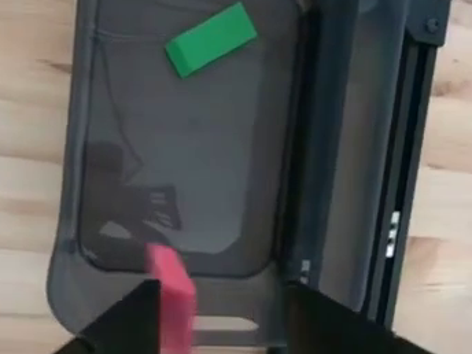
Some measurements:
Is the green eraser more than 4 cm wide? No
Toward the translucent grey bin seen at (159, 150) in the image: is the green eraser moved up or down? Down
